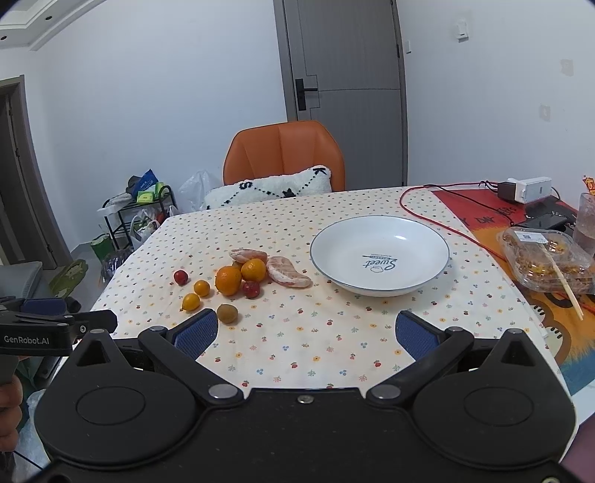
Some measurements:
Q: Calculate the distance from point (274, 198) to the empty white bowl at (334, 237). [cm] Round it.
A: 59 cm
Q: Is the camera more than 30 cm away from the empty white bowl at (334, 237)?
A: yes
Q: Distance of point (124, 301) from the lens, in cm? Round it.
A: 40 cm
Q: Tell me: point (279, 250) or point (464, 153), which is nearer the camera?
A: point (279, 250)
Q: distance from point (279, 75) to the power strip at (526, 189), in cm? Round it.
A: 173 cm
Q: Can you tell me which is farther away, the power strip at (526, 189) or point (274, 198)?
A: point (274, 198)
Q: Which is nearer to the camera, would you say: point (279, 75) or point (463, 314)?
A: point (463, 314)
